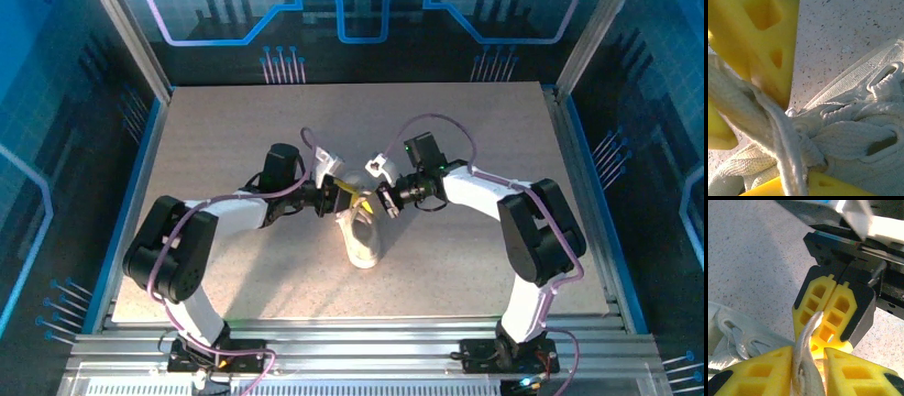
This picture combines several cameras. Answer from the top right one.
Which is closer to where the photo was taken from, the point at x=820, y=15 or the point at x=848, y=161?
Options: the point at x=848, y=161 | the point at x=820, y=15
the point at x=848, y=161
Which one is closer to the lens, the point at x=725, y=99 or the point at x=861, y=176, in this image?
Options: the point at x=725, y=99 | the point at x=861, y=176
the point at x=725, y=99
Estimate depth: the point at x=750, y=45.
Options: 33 cm | 15 cm | 7 cm | 3 cm
7 cm
What's the z-distance of the point at x=902, y=122 from the camera?
Options: 6 cm | 10 cm
10 cm
